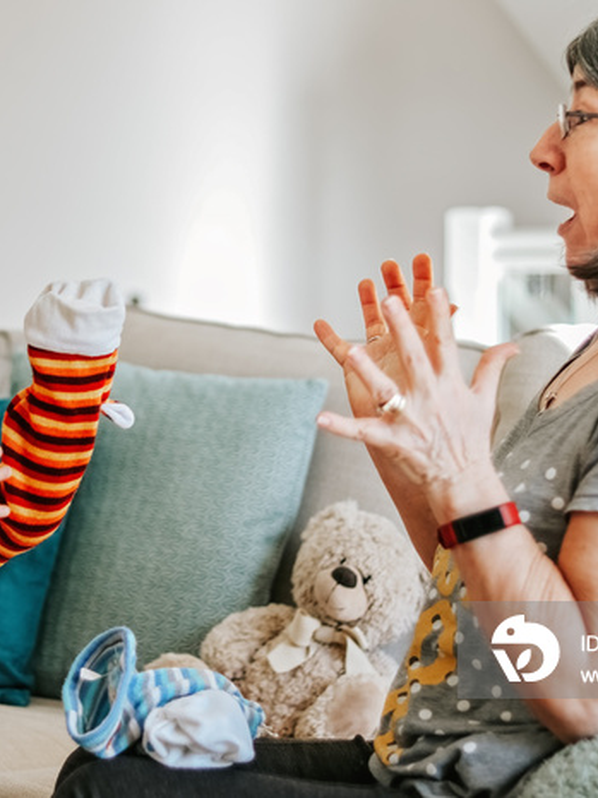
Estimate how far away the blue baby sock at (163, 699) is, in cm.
122.7
